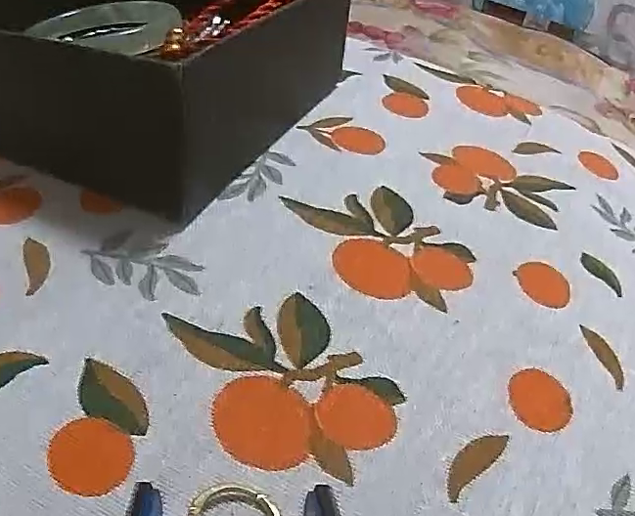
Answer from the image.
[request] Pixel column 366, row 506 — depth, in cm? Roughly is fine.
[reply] It's roughly 13 cm from the lens.
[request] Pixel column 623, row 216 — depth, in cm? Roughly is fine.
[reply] It's roughly 23 cm from the lens.
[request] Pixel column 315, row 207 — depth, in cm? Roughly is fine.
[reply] It's roughly 20 cm from the lens.
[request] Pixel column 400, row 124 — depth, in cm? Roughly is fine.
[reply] It's roughly 26 cm from the lens.
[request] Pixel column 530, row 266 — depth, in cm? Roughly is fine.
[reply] It's roughly 20 cm from the lens.
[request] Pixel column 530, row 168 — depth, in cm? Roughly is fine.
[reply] It's roughly 25 cm from the lens.
